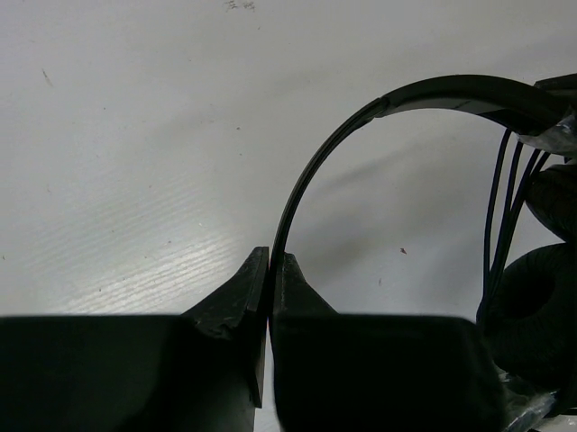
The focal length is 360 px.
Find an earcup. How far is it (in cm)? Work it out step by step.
Pixel: (552, 195)
Edges: (551, 166), (551, 230)
Span in the image = 230 - 166 = 64 px
True span ~ 2.7 cm
Distance from the camera = focal length * true span / span in the image = 360 * 2.7 / 64 = 15.2 cm
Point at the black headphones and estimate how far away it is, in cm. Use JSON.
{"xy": [527, 310], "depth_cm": 15.5}
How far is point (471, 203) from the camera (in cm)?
32.2
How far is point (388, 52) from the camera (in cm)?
32.8
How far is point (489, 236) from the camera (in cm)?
31.8
